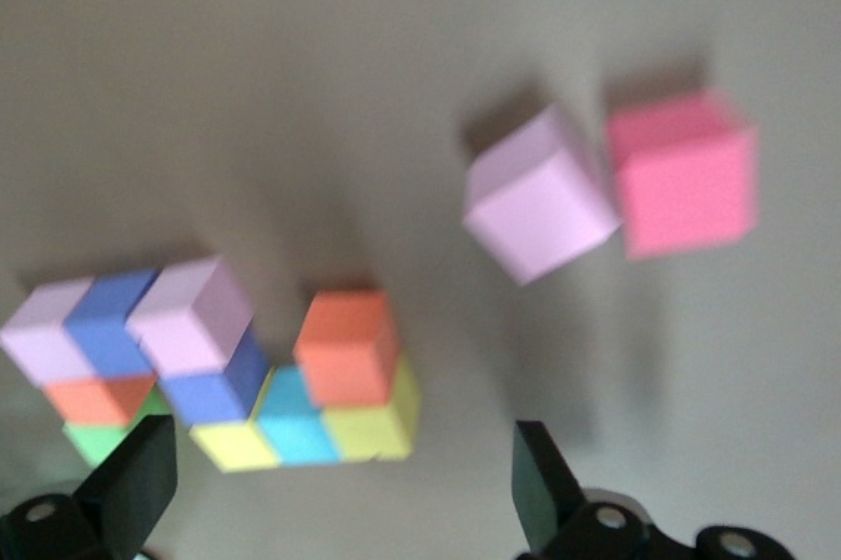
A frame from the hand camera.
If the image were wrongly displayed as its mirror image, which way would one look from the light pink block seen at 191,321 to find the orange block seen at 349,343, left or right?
left

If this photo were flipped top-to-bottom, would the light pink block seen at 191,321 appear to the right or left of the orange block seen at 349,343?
left

